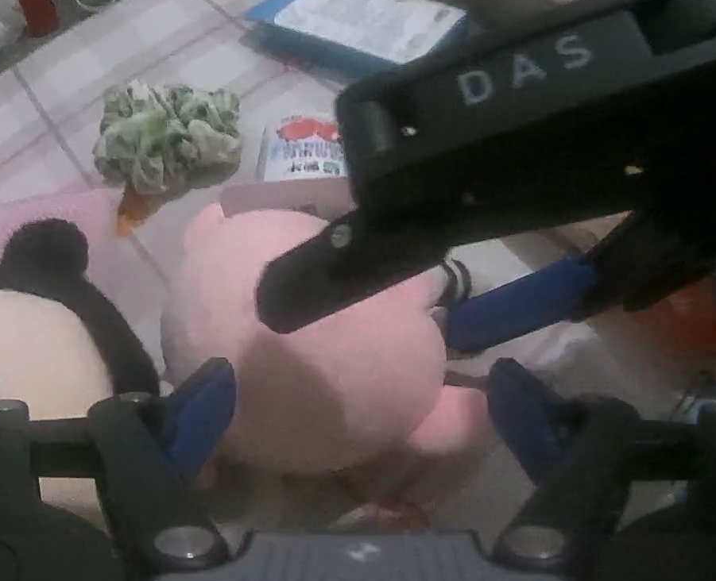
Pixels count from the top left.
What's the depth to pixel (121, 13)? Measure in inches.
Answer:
15.2 inches
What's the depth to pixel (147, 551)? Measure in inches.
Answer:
2.4 inches
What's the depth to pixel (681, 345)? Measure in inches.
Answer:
8.6 inches
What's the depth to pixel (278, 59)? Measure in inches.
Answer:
13.7 inches
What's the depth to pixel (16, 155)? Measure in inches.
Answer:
12.7 inches
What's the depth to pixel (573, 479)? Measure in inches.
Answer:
3.0 inches
